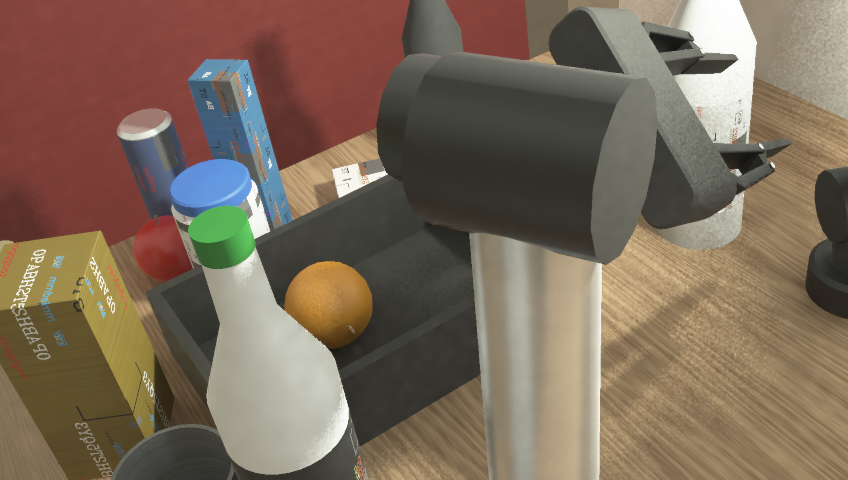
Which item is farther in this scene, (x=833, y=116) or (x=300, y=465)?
(x=833, y=116)

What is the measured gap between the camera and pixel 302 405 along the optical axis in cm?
52.7

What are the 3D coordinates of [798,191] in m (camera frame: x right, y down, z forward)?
(0.354, -0.046, 0.916)

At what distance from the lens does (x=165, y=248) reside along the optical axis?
2.961ft

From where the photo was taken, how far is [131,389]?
0.720 m

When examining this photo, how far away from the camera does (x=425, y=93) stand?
34.8 centimetres

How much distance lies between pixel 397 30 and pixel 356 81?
0.299ft

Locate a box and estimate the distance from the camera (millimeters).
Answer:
(79, 352), 675 millimeters

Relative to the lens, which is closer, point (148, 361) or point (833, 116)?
point (148, 361)

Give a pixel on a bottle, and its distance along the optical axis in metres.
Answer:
(269, 369), 0.517 metres

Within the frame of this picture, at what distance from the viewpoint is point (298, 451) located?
1.769ft

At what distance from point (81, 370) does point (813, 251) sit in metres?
0.582

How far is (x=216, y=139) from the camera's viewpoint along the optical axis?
34.77 inches

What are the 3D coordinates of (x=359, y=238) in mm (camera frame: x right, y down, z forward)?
(-60, -1, 905)

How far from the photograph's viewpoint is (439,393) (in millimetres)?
772

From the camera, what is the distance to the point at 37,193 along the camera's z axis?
3.895 feet

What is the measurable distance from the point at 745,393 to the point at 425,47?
0.444m

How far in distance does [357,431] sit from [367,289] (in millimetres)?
129
